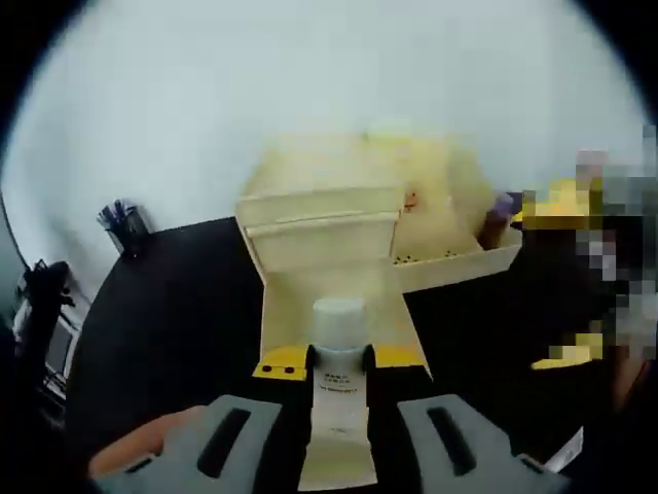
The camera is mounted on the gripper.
* **measured depth of the spot at 341,349:** 10.3 centimeters
* **measured depth of the spot at 392,83:** 27.9 centimeters
* **measured depth of the spot at 339,170:** 18.8 centimeters
* **measured depth of the spot at 483,235:** 25.5 centimeters
* **measured depth of the spot at 482,243:** 26.2 centimeters
* **measured depth of the spot at 246,222:** 16.4 centimeters
